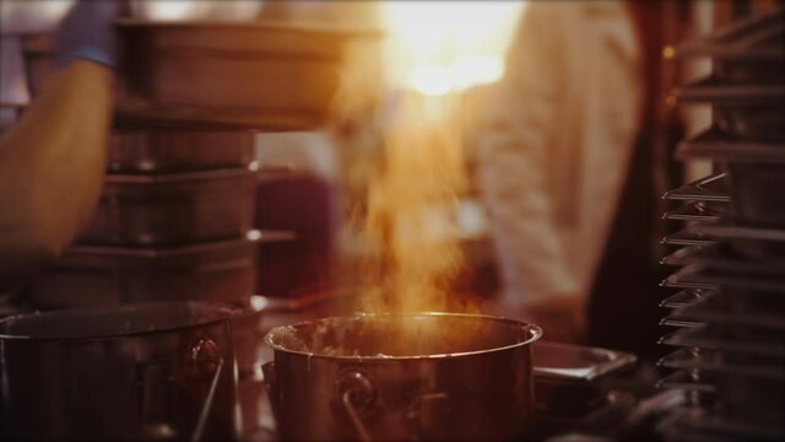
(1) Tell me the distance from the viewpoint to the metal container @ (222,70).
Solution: Maybe 2.173 m.
